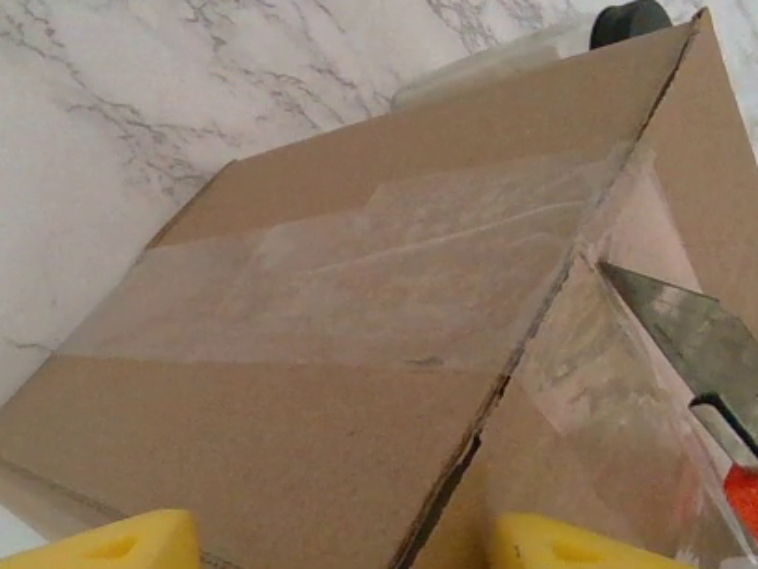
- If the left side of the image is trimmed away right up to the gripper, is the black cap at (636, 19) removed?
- no
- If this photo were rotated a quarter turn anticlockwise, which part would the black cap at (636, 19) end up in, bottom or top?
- top
